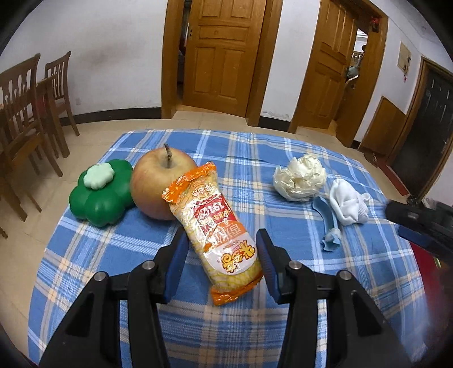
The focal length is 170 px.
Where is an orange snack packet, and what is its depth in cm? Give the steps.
Location: (222, 243)
Endpoints: (192, 245), (239, 222)
Span in the image = √((239 - 192)² + (245 - 222)²) = 52 px
Actual span ≈ 3.5 cm
Distance = focal length · actual span / span in the image = 170 · 3.5 / 52 = 11.4 cm
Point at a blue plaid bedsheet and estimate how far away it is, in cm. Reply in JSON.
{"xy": [243, 332], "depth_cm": 9.8}
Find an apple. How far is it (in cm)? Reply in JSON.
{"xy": [162, 165], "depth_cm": 14.2}
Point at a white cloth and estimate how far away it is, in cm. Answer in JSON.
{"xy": [350, 207], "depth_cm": 16.2}
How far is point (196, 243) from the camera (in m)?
0.10
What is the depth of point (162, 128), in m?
1.48
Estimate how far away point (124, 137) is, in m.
0.28
